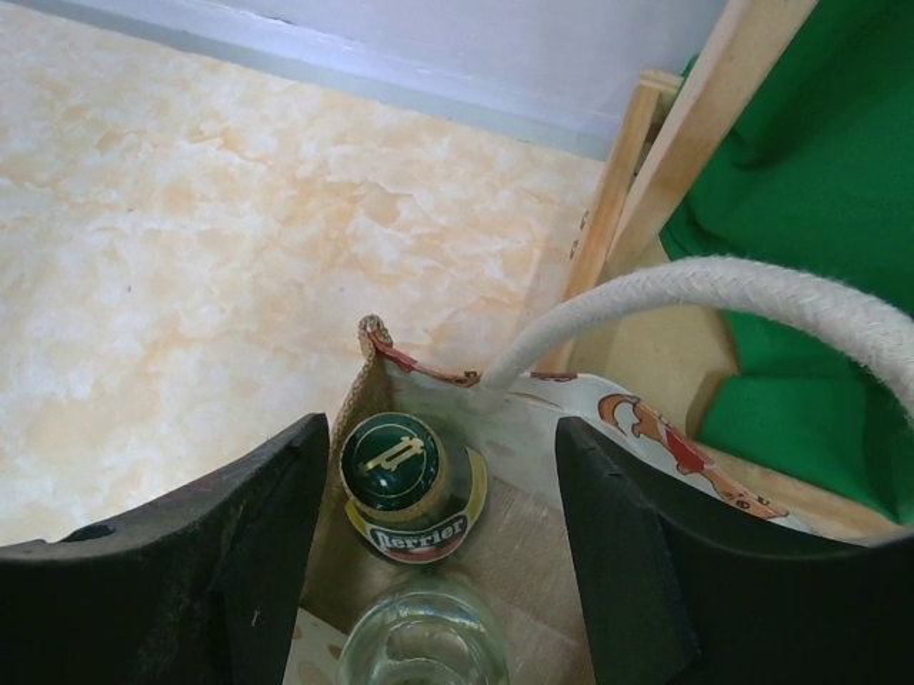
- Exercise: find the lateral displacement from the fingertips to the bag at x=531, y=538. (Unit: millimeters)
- 45 millimeters right.
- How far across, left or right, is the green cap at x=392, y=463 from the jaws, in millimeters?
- 13 millimeters left.
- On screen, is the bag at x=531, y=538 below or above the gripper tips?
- Below.
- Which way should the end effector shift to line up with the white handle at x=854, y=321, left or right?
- Right.
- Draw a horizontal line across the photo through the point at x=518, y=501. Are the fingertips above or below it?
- Above.
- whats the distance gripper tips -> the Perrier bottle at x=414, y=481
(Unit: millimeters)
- About 18 millimeters.
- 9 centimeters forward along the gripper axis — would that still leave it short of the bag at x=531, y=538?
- No.
